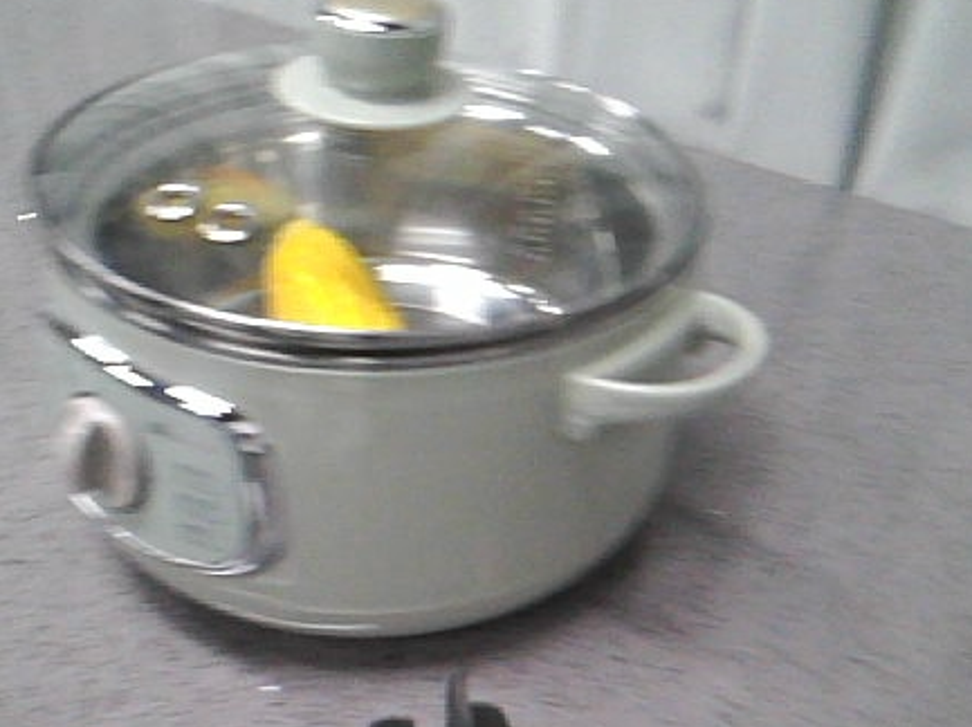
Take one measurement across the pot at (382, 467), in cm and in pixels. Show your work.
Physical span ≈ 24.8 cm
Edges: (59, 460), (698, 178)
Span in the image = √((698 − 59)² + (460 − 178)²) = 698 px
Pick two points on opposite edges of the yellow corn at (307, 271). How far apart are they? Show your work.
Physical span ≈ 5.0 cm
Edges: (265, 264), (380, 284)
Span in the image = √((380 − 265)² + (284 − 264)²) = 117 px
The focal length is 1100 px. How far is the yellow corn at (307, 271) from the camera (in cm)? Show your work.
Depth = focal length × physical span ÷ span in the image = 1100 × 5.0 ÷ 117 = 47.0 cm
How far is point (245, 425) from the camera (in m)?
0.33
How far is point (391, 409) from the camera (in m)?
0.33
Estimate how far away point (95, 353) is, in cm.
35.0
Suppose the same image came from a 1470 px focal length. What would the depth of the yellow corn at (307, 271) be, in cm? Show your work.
Depth = focal length × physical span ÷ span in the image = 1470 × 5.0 ÷ 117 = 62.8 cm
